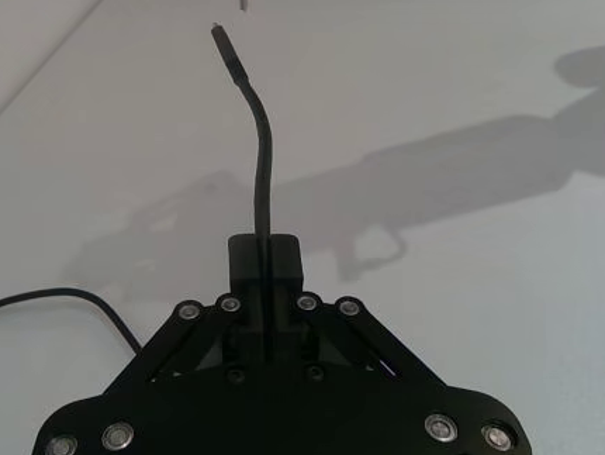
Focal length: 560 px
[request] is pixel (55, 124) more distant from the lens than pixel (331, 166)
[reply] yes
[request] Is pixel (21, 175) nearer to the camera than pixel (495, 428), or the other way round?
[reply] pixel (495, 428)
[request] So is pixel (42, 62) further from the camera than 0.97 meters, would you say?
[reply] no
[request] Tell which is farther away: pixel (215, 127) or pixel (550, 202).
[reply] pixel (215, 127)
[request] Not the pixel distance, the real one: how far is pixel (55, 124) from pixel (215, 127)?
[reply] 0.160 meters
